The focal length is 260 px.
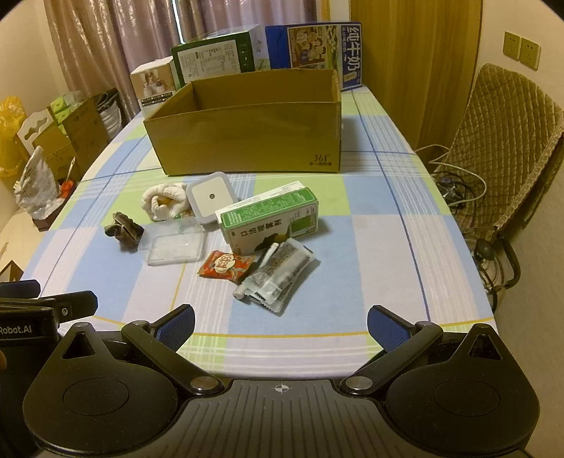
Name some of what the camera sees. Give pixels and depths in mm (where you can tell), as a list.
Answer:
- red candy packet (227, 265): 304 mm
- clear plastic case (175, 244)
- white knitted cloth (162, 200): 374 mm
- quilted chair (504, 140)
- green carton (271, 220): 305 mm
- clear snack pouch (278, 277)

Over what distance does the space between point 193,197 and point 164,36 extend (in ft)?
4.945

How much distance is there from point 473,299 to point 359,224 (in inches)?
7.33

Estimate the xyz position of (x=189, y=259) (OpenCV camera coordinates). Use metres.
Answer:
(-0.122, 0.022, 0.335)

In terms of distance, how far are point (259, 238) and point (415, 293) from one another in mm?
198

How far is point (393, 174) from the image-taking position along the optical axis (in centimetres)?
41.8

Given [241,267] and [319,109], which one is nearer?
[241,267]

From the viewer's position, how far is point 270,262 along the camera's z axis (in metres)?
0.295

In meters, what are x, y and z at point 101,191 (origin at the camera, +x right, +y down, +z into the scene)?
(-0.404, -0.117, 0.485)

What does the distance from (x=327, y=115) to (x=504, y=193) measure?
0.631m

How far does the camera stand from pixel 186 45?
0.471 m

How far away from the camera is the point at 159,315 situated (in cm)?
28.6

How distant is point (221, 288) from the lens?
0.306 meters

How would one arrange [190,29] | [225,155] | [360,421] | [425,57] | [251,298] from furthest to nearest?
[190,29]
[425,57]
[225,155]
[251,298]
[360,421]

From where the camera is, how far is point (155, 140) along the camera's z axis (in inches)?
16.10

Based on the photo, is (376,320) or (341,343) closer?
(376,320)

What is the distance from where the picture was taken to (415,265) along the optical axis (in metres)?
0.298

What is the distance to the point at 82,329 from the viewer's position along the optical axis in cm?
6.7
